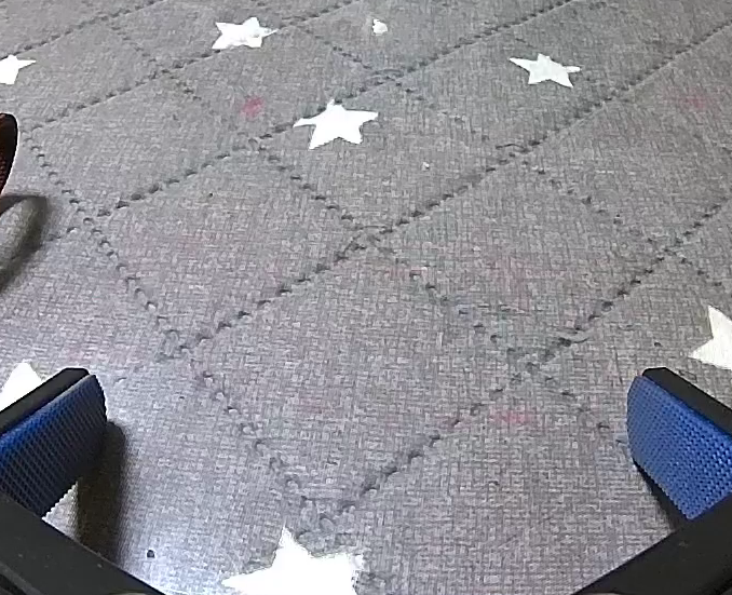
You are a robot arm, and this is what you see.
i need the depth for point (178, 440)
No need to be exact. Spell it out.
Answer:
Fifteen centimetres.
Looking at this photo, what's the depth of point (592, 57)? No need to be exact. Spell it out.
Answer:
Twenty-six centimetres.
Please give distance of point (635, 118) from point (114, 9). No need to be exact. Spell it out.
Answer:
Twenty centimetres.
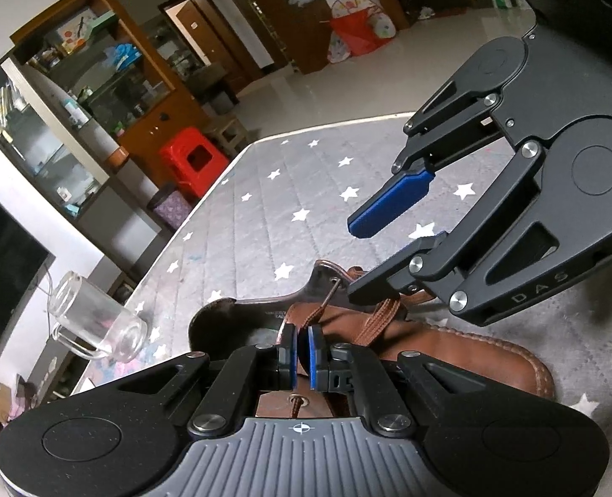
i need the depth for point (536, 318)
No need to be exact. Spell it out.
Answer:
Eighteen centimetres.
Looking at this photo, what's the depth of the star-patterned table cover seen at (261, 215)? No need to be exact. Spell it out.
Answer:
Forty-four centimetres.
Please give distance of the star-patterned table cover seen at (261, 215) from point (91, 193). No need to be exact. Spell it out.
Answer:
One hundred seventy-four centimetres.
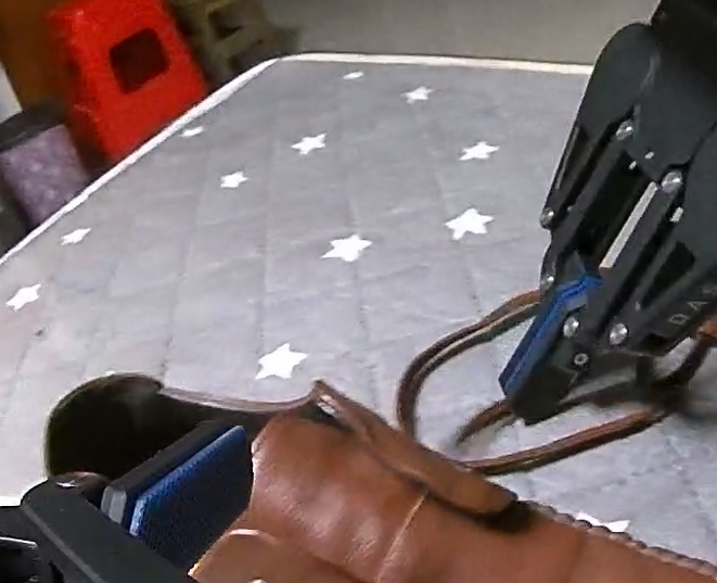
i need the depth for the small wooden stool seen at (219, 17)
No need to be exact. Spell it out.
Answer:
Two hundred forty-two centimetres.
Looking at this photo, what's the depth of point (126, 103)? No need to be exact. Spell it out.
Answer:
Two hundred fifteen centimetres.
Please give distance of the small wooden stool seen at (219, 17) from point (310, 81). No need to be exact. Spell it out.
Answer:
One hundred ninety-three centimetres.
